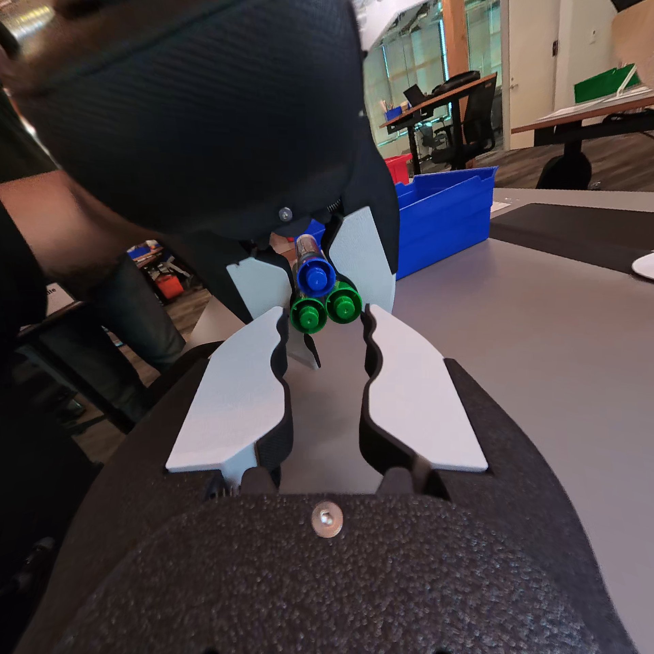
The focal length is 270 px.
how far apart the spot at column 34, row 24 and the spot at column 391, row 461
A. 13213 mm B. 2982 mm C. 6277 mm
C.

Report the depth value at the grey table at column 530, row 336.
A. 247 mm B. 161 mm C. 378 mm D. 578 mm
A.

Looking at this photo, would you say the spot at column 391, row 461 is nearer to the camera than the spot at column 34, row 24?
A. No B. Yes
B.

Work out how far the spot at column 530, row 389 is from the camera's viewpoint.
A. 350 mm B. 206 mm
B.

